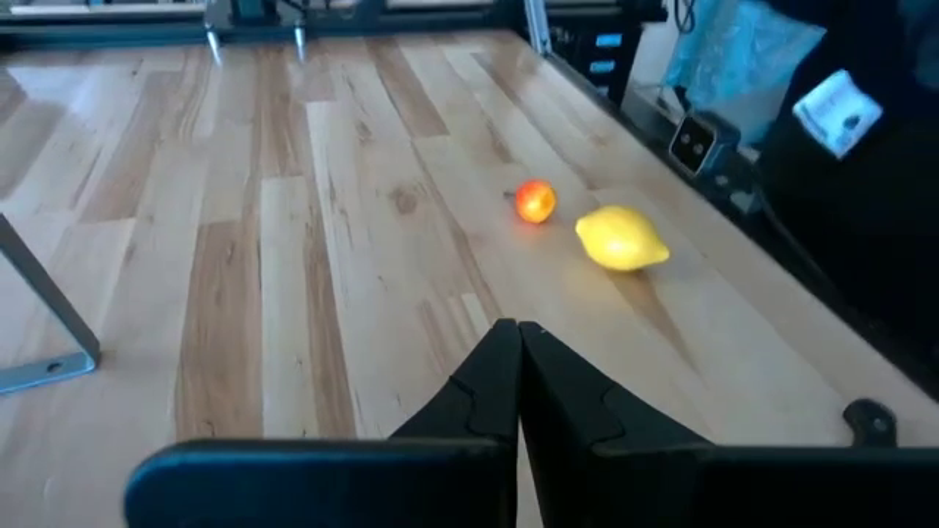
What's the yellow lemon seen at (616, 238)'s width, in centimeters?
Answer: 5 cm
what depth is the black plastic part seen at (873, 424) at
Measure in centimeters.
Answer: 25 cm
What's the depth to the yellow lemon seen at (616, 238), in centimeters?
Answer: 32 cm
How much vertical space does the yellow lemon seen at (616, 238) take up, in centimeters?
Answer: 4 cm
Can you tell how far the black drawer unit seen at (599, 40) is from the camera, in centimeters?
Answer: 79 cm
